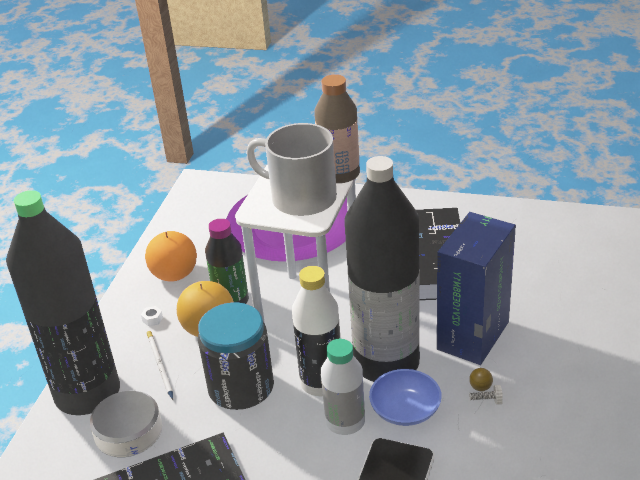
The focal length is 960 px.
[request] Range to the jar at column 235, row 356?
A) 1163 millimeters
B) 632 millimeters
[reply] A
[request] Is the bottle at column 340, row 126 less than 3000 millimeters from the camera?
A) Yes
B) No
[reply] A
[request] Estimate, in the real 3D scene, the distance from the bottle at column 340, row 126 to the spot at pixel column 435, row 234.
A) 313 millimeters
B) 530 millimeters
[reply] A
[request] What distance is there between the jar at column 235, row 356 and the bolt at column 489, row 395?
A) 546 millimeters
B) 319 millimeters
[reply] B
[request] Check whether the distance from the camera to the bolt at column 489, row 395 exceeds 2000 millimeters.
A) Yes
B) No
[reply] B
[request] From the camera's point of view, is the spot at pixel column 15, row 37 or the spot at pixel column 435, row 234 farther away?
A) the spot at pixel column 15, row 37
B) the spot at pixel column 435, row 234
[reply] A
[request] For this image, determine the depth of the spot at pixel column 606, row 401.
A) 1194 millimeters
B) 815 millimeters
[reply] A
[request] Now find how far the spot at pixel column 129, row 323 is from the spot at pixel column 217, row 205.
A) 296 millimeters
B) 500 millimeters
[reply] A
